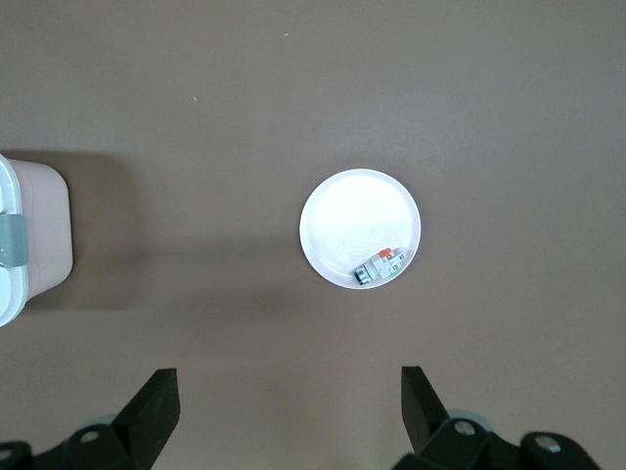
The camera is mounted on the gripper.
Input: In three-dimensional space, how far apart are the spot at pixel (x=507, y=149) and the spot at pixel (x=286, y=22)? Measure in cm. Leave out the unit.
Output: 38
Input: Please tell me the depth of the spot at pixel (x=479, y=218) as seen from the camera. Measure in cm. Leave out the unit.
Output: 59
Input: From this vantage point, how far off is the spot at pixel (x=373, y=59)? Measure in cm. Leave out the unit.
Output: 56
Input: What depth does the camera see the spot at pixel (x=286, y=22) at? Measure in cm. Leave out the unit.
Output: 56
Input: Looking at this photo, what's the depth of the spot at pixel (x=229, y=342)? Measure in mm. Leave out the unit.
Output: 628
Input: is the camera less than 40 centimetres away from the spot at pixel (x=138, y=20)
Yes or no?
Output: No
